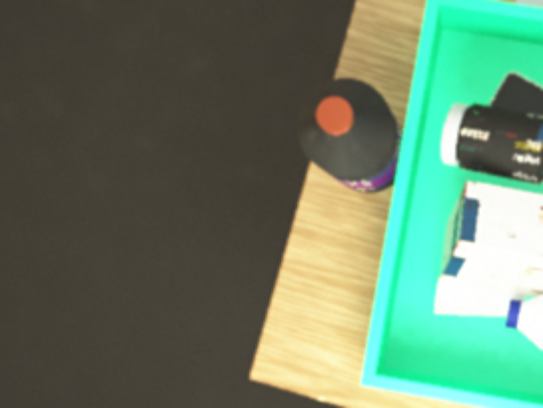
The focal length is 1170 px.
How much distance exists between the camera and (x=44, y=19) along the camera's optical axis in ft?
6.93

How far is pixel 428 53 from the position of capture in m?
1.17

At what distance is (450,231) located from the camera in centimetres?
117.5

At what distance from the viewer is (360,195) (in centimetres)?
129.7

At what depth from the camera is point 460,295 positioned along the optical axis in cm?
119.5

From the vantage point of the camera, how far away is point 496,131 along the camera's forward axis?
3.739ft

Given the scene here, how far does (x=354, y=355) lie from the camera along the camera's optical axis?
4.224 ft

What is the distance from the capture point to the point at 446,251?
1.18 metres

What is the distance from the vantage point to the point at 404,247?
1278mm

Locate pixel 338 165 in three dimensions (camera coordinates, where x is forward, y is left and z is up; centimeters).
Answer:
(105.4, -6.0, 3.5)
